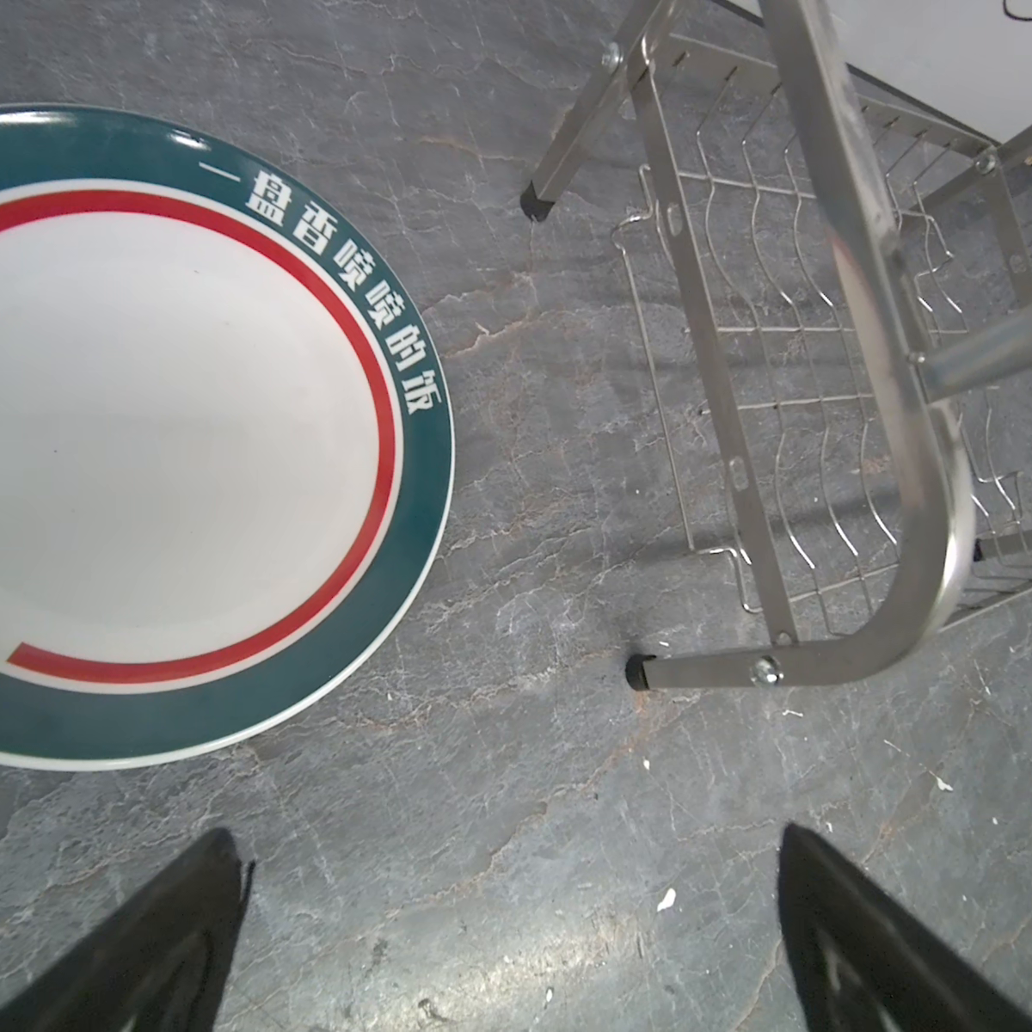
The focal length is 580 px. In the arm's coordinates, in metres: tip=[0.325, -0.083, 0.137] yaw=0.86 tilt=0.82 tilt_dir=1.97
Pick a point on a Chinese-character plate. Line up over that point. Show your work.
Chinese-character plate: at (74, 445)
Where the gripper would land: (349, 762)
Error right in the image ≈ -0.096 m
Error up in the image ≈ 0.097 m
Image right, in the arm's axes = (cos(yaw), sin(yaw)) = (cos(0.86), sin(0.86)) = (0.652, 0.758)
Image up, in the arm's axes = (-sin(yaw), cos(yaw)) = (-0.758, 0.652)
Move = error right × image right + error up × image up = -0.096 × (0.652, 0.758) + 0.097 × (-0.758, 0.652) = (-0.136, -0.010) m
New position = tip + move = (0.325, -0.083) + (-0.136, -0.010) = (0.189, -0.093) m
Length of the move = √((-0.136)² + (-0.010)²) = 0.136 m
Lined up already (within 0.02 m)? 0.136 ≥ 0.02, so no
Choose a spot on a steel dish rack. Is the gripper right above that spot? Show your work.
Steel dish rack: at (831, 442)
Where the gripper would land: (349, 762)
Error right in the image ≈ 0.296 m
Error up in the image ≈ 0.165 m
Image right, in the arm's axes = (cos(yaw), sin(yaw)) = (cos(0.86), sin(0.86)) = (0.652, 0.758)
Image up, in the arm's axes = (-sin(yaw), cos(yaw)) = (-0.758, 0.652)
Move = error right × image right + error up × image up = 0.296 × (0.652, 0.758) + 0.165 × (-0.758, 0.652) = (0.068, 0.332) m
New position = tip + move = (0.325, -0.083) + (0.068, 0.332) = (0.393, 0.249) m
Length of the move = √(0.068² + 0.332²) = 0.339 m
Lined up (within 0.02 m)? 0.339 ≥ 0.02, so no
